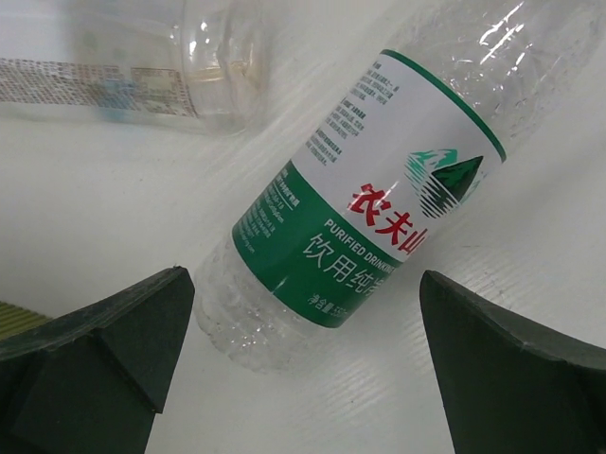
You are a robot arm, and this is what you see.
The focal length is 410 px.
Compare pixel x=342, y=121 with pixel x=243, y=200: which one is closer to the camera?
A: pixel x=342, y=121
B: pixel x=243, y=200
-> A: pixel x=342, y=121
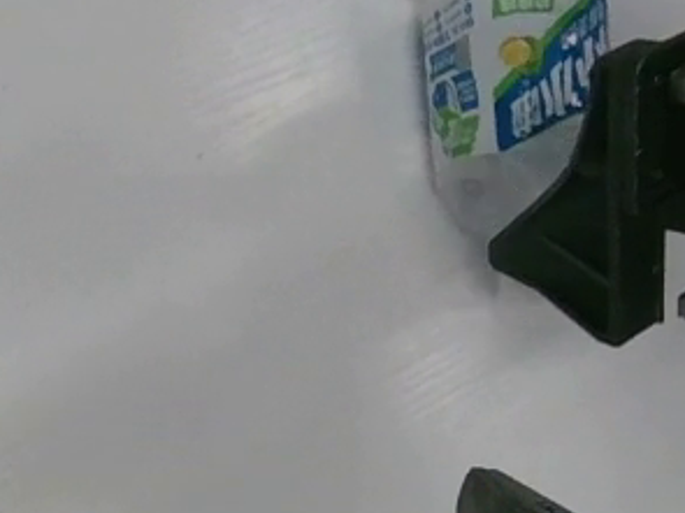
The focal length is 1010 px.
Compare pixel x=193, y=135 with pixel x=667, y=400: which one is closer to the camera?
A: pixel x=667, y=400
B: pixel x=193, y=135
-> B: pixel x=193, y=135
